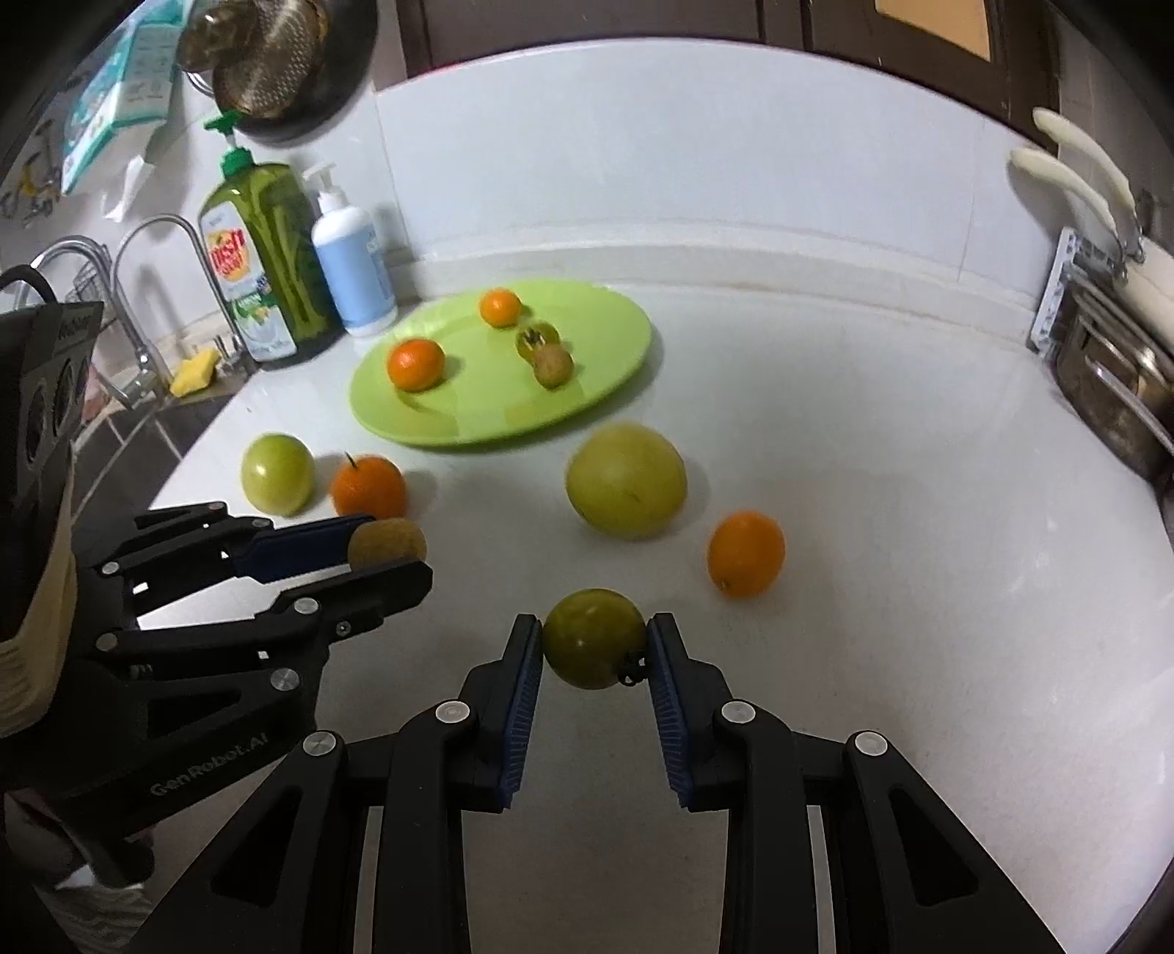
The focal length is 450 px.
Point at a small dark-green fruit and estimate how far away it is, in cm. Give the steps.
Pixel: (593, 637)
Edges: (589, 588), (599, 689)
Apparent size = sqrt((599 - 589)^2 + (689 - 588)^2) = 101 px
Physical size ≈ 2.7 cm
Depth = focal length * physical size / apparent size = 450 * 2.7 / 101 = 12.0 cm
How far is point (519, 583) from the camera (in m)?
0.194
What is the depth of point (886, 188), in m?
0.276
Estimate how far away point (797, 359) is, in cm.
29.5
